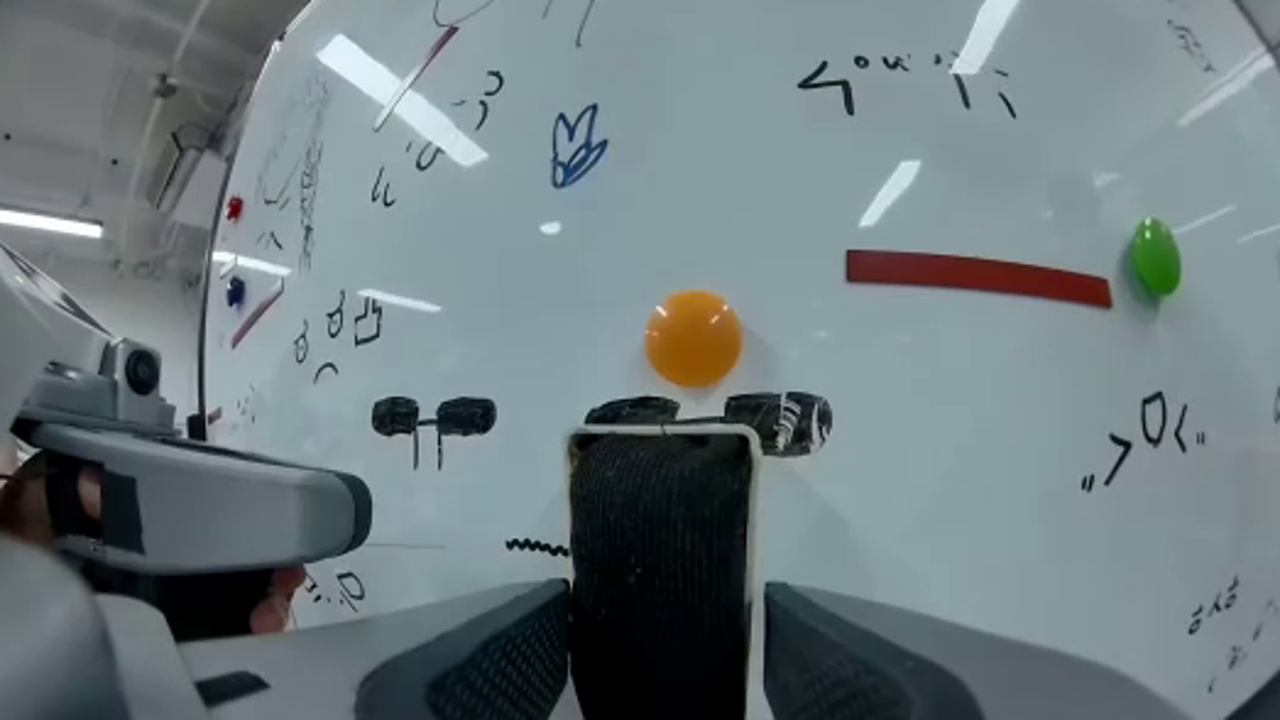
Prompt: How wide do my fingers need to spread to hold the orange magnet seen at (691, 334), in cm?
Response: 2.9 cm.

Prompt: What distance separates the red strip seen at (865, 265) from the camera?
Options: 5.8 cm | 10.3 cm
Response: 10.3 cm

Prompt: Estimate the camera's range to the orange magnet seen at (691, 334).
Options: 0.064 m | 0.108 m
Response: 0.108 m

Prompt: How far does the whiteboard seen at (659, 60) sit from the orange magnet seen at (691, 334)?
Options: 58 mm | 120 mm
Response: 120 mm

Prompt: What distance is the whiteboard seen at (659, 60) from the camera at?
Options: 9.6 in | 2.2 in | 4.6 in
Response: 4.6 in

